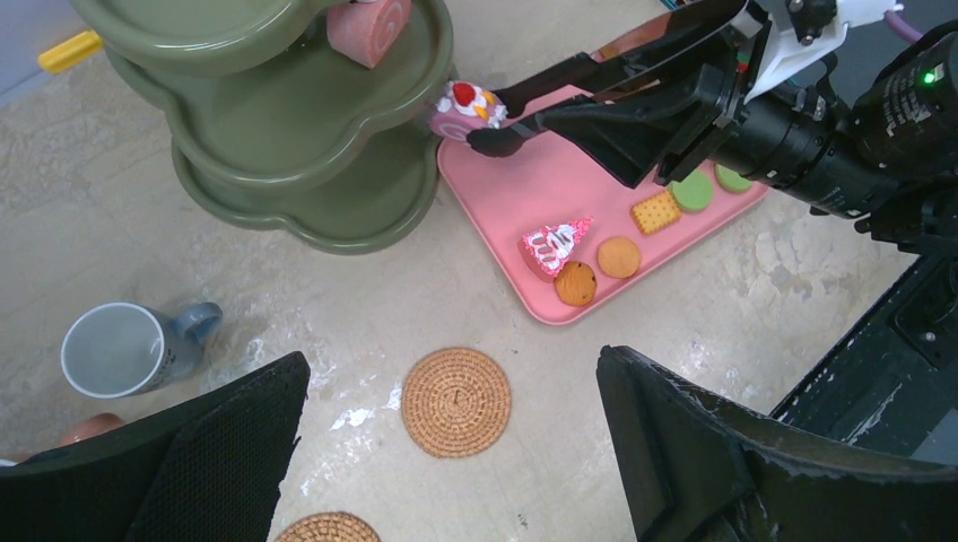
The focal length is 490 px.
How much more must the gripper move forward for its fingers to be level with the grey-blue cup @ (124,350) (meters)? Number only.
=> 0.133
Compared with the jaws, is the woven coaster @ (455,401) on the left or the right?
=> left
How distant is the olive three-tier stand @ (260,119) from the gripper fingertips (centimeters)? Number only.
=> 28.5
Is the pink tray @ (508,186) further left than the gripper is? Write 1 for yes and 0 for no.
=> 0
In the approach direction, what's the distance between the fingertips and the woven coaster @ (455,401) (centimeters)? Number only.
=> 13.3
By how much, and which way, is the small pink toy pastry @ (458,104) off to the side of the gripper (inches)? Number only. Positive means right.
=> -0.5
